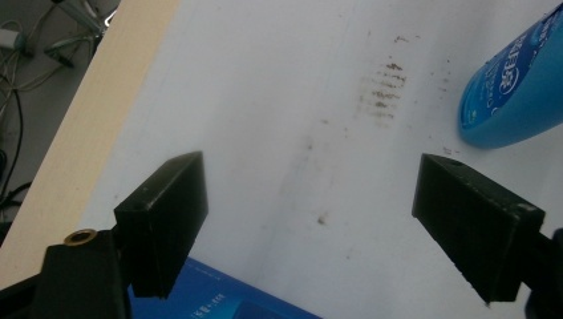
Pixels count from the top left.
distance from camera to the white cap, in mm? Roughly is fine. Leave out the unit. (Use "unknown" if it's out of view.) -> unknown
